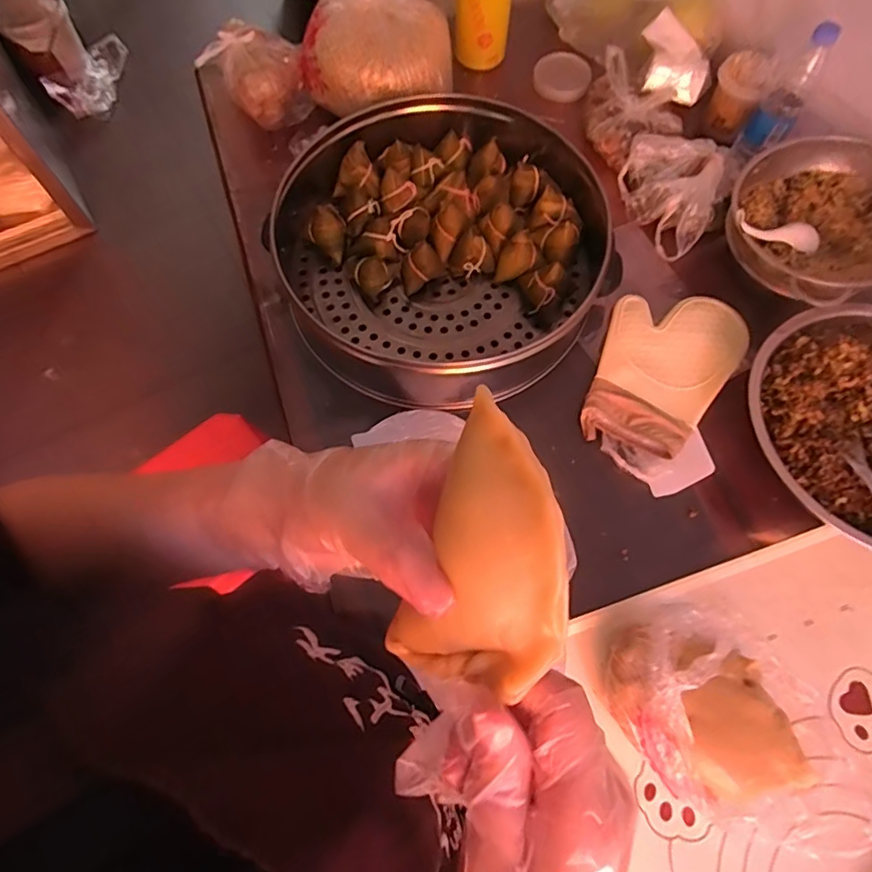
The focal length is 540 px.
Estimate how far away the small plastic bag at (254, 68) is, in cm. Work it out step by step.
Edges: (218, 31), (308, 115)
Physical size across the line of sight ≈ 20.6 cm
Apparent size = √((308 − 218)² + (115 − 31)²) = 123 px
Distance = focal length × physical size / apparent size = 540 × 20.6 / 123 = 90.4 cm
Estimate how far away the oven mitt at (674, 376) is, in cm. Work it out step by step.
Edges: (705, 297), (654, 456)
Physical size across the line of sight ≈ 23.5 cm
Apparent size = √((705 − 654)² + (456 − 297)²) = 167 px
Distance = focal length × physical size / apparent size = 540 × 23.5 / 167 = 76.0 cm
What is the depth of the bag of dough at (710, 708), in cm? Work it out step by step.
Edges: (654, 607), (803, 791)
Physical size across the line of sight ≈ 24.5 cm
Apparent size = √((803 − 654)² + (791 − 607)²) = 237 px
Distance = focal length × physical size / apparent size = 540 × 24.5 / 237 = 55.8 cm
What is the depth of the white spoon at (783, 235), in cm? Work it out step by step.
Edges: (735, 216), (820, 241)
Physical size across the line of sight ≈ 12.2 cm
Apparent size = √((820 − 735)² + (241 − 216)²) = 89 px
Distance = focal length × physical size / apparent size = 540 × 12.2 / 89 = 74.0 cm
